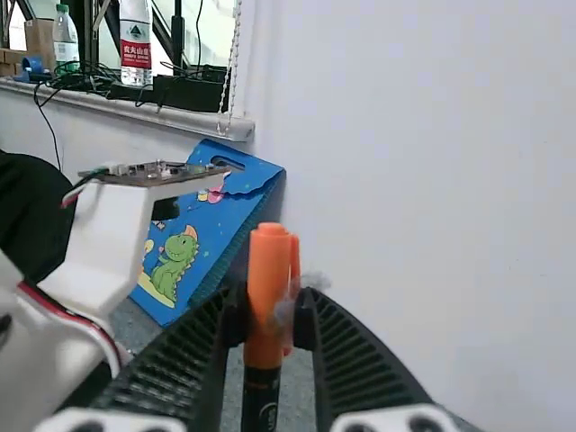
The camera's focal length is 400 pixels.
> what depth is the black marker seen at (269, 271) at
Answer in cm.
around 12.3 centimetres
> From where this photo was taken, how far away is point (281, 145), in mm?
around 579 millimetres
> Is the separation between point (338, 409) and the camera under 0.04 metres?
no
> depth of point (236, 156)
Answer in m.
around 0.616 metres
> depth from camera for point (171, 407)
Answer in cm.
around 7.8 centimetres
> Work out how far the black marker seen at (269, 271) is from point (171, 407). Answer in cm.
around 5.1 centimetres
